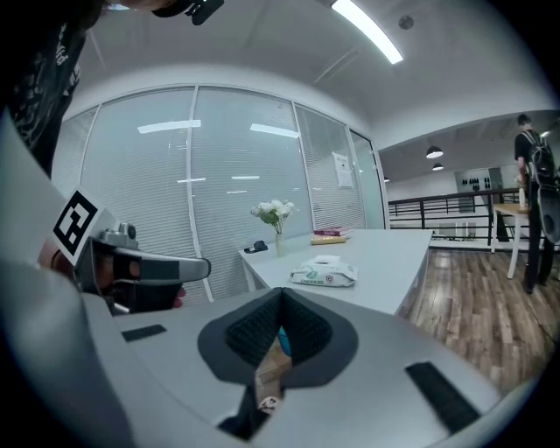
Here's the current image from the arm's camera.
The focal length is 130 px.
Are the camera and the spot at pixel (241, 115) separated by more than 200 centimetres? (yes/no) No
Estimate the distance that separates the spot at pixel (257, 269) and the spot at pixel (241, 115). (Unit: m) My estimate is 1.388 metres.
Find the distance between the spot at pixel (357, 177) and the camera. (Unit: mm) The depth is 1874 millimetres.
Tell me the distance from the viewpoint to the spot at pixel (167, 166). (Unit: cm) It's about 78.2 centimetres away.
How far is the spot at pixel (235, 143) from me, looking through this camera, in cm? 102.4 centimetres or so.
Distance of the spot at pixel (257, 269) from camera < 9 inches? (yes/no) No
